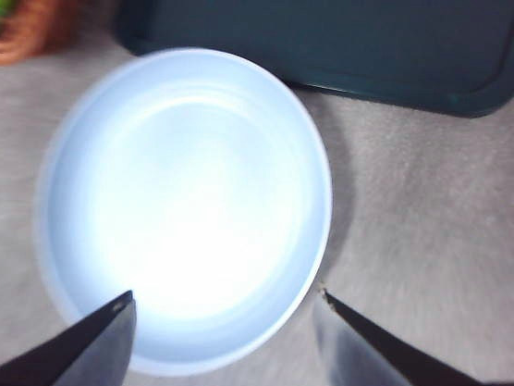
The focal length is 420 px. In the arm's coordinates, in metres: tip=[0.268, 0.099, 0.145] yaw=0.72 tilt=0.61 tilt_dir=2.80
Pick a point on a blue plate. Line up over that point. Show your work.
Blue plate: at (191, 184)
Spot straight below the gripper: (289, 295)
Offset right in the picture ≈ -0.066 m
Offset up in the picture ≈ 0.072 m
Picture right, in the arm's axes = (cos(yaw), sin(yaw)) = (cos(0.72), sin(0.72)) = (0.752, 0.659)
Picture up, in the arm's axes = (-sin(yaw), cos(yaw)) = (-0.659, 0.752)
Move = offset right × picture right + offset up × picture up = -0.066 × (0.752, 0.659) + 0.072 × (-0.659, 0.752) = (-0.097, 0.011) m
Target = tip + move = (0.268, 0.099) + (-0.097, 0.011) = (0.171, 0.110) m
Length of the move = √((-0.097)² + 0.011²) = 0.098 m
Lined up before moving (within 0.02 m)? 0.098 ≥ 0.02, so no
